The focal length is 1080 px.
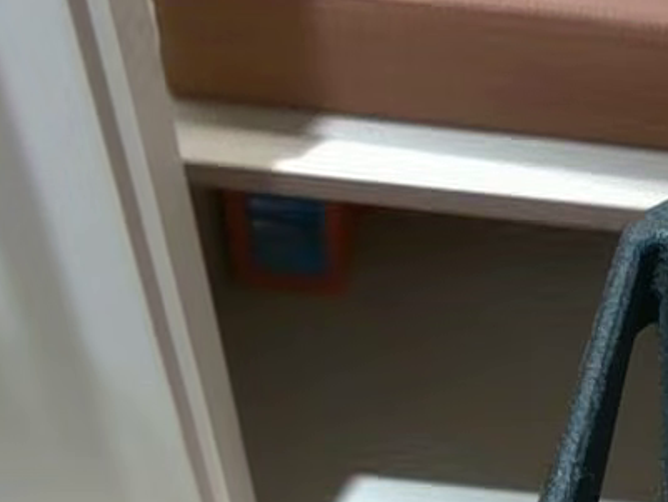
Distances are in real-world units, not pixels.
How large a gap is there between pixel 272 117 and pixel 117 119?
0.519 ft

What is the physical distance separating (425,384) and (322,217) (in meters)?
0.177

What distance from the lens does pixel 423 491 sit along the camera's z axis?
88.5 cm

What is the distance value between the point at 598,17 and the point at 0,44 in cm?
29.7

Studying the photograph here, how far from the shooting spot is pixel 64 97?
519mm

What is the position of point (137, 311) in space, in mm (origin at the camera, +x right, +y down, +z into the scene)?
(-98, 32, 601)

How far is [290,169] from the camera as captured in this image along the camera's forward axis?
2.110 feet

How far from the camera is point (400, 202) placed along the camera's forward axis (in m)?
0.635

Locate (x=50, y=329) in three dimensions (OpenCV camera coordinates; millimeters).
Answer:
(-145, 42, 624)

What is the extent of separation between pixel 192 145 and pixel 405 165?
123mm

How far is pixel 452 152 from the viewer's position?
2.108ft

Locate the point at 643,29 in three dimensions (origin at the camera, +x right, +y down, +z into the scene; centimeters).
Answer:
(17.1, -12.4, 58.2)

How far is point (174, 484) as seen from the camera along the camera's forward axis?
70.0 cm

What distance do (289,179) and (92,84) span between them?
0.522 ft

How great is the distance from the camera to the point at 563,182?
2.020 ft

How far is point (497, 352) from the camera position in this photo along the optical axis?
0.975 meters

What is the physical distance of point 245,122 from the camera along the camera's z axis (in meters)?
0.673
